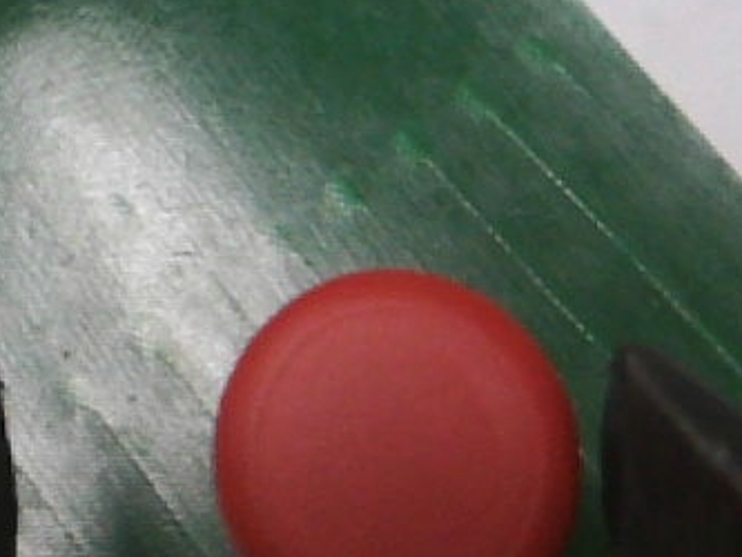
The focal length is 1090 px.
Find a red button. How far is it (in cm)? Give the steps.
Location: (399, 446)
Opposite edges: (217, 463), (578, 463)
Span in pixels = 578 - 217 = 361 px
True span ≈ 4.0 cm
Depth = focal length × true span / span in pixels = 1090 × 4.0 / 361 = 12.1 cm
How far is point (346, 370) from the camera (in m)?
0.122
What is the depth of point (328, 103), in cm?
20.4
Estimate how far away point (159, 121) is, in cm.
20.4
